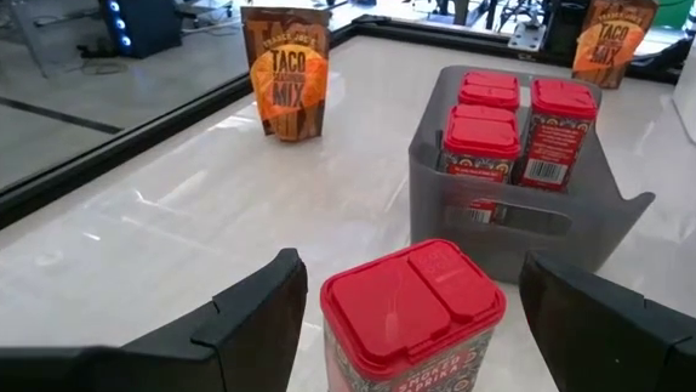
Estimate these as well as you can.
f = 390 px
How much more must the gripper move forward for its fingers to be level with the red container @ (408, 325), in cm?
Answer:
Roughly 1.5 cm ahead of the tips.
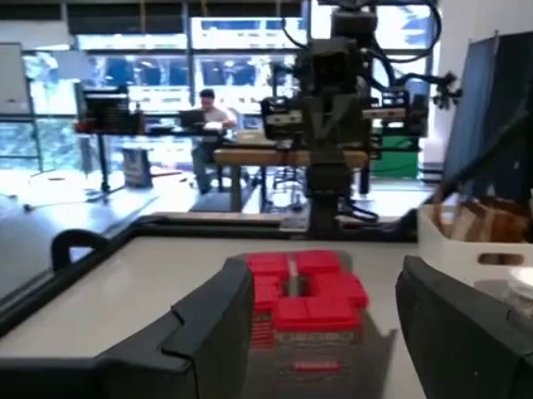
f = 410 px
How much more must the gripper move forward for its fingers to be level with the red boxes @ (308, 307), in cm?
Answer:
Roughly 17.6 cm ahead of the tips.
